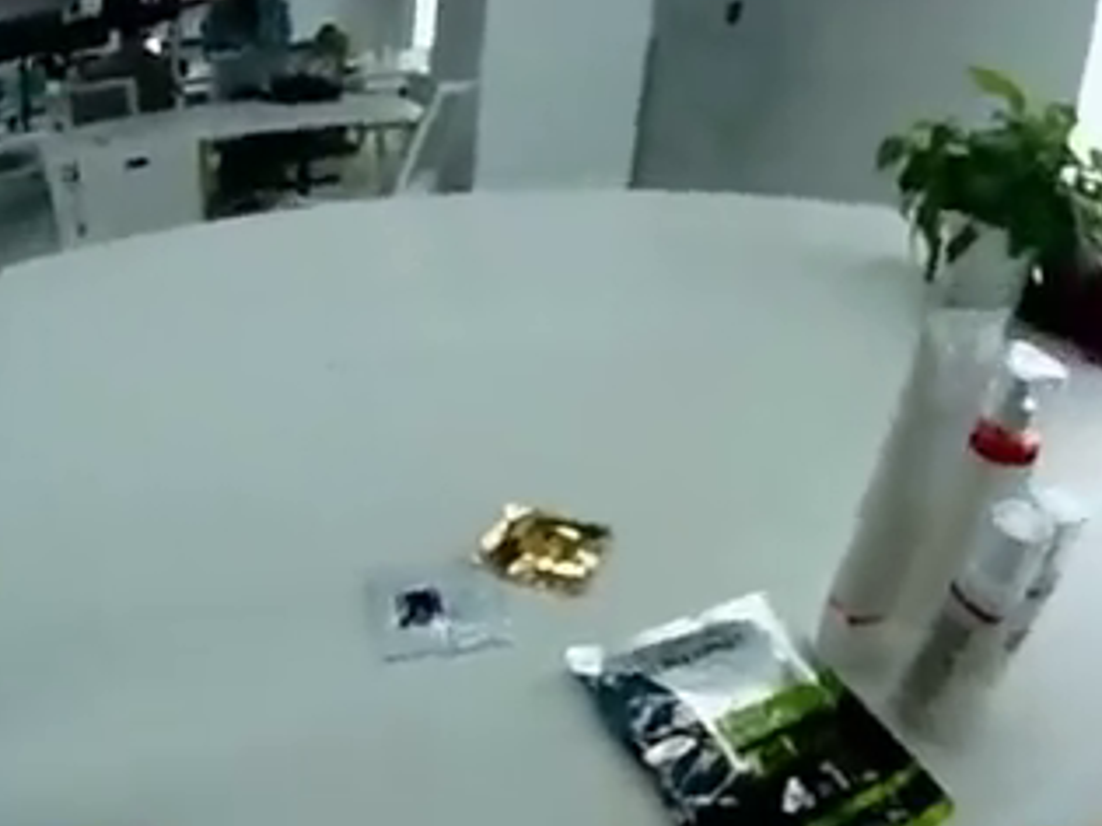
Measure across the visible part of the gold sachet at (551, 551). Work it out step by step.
Physical size ≈ 6.8 cm
Endpoints: (484, 535), (599, 564)
Size in the image = sqrt((599 - 484)^2 + (564 - 535)^2) = 119 px
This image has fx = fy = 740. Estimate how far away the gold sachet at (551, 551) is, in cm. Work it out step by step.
Depth = focal length * physical size / size in the image = 740 * 6.8 / 119 = 42.3 cm
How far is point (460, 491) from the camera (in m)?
0.452
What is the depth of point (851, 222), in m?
1.289
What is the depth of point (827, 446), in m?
0.545
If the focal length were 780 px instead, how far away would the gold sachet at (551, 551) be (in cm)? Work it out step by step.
Depth = focal length * physical size / size in the image = 780 * 6.8 / 119 = 44.6 cm
